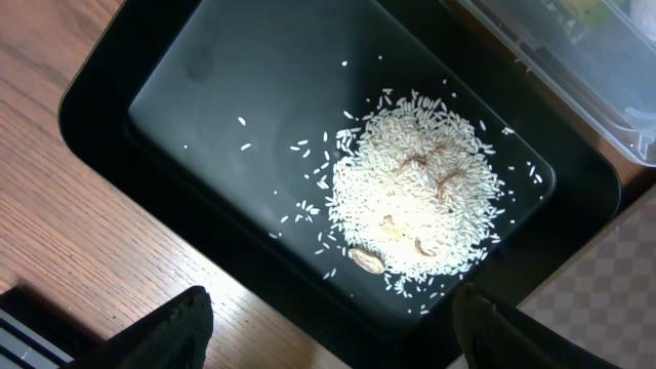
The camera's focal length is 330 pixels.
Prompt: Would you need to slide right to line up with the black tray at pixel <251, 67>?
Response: No

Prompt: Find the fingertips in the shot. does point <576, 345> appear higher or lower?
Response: Lower

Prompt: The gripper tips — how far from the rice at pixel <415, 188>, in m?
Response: 0.13 metres

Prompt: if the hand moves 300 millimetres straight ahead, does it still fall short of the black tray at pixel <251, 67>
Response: No

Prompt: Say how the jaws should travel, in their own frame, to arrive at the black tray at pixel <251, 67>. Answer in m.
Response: Left 0.05 metres, then up 0.05 metres, then forward 0.15 metres

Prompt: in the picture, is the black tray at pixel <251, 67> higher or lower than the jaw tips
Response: Higher

